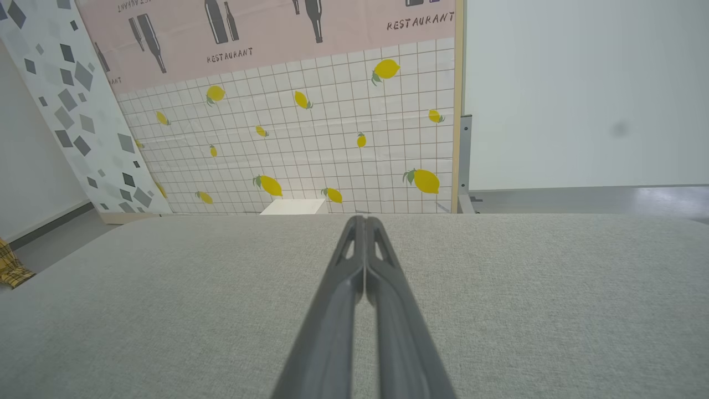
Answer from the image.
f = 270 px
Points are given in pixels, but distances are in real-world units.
**Question:** Based on this photo, what's the distance between the point at (292,218) and the point at (387,311)?
**Answer:** 433 mm

**Question:** Tell me how far it is between the point at (443,154) and the point at (460,306).
**Answer:** 655 mm

**Question:** Could you figure out which of the point at (443,154) and the point at (460,306) is farther away?
**Answer:** the point at (443,154)

